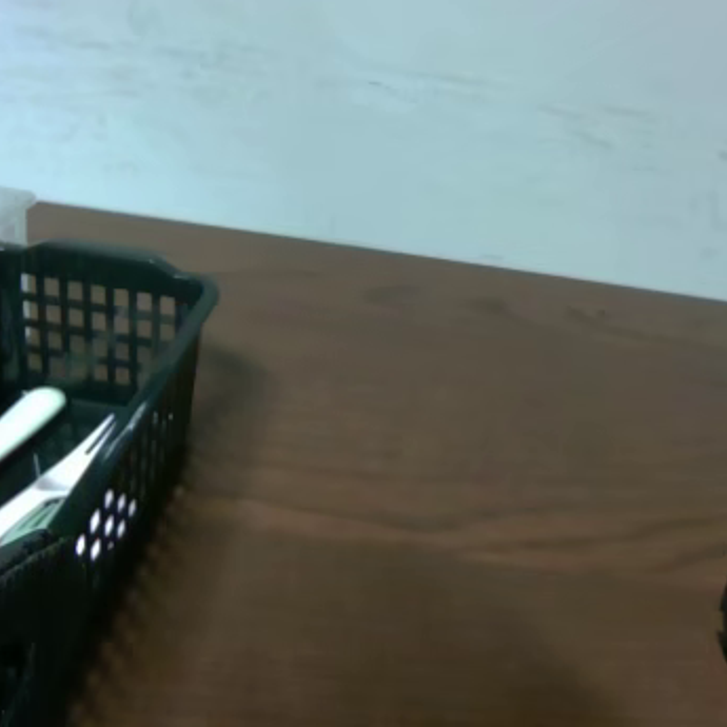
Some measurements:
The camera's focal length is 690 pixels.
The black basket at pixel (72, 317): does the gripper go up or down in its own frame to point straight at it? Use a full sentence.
To aim directly at the black basket at pixel (72, 317), the end effector must shift, in its own frame, down.
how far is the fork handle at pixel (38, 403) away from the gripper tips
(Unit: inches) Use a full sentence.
Right now, the fork handle at pixel (38, 403) is 12.7 in from the gripper tips.
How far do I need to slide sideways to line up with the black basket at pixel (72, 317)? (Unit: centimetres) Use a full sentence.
To be in line with the black basket at pixel (72, 317), the fingertips should slide 17.3 cm left.
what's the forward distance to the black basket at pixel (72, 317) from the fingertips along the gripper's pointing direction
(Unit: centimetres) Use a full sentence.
The axial distance from the jaws to the black basket at pixel (72, 317) is 26.1 cm.
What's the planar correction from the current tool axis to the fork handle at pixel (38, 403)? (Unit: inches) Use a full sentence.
Aligning the claw with the fork handle at pixel (38, 403) in the gripper frame takes 7.4 in left and 4.1 in down.
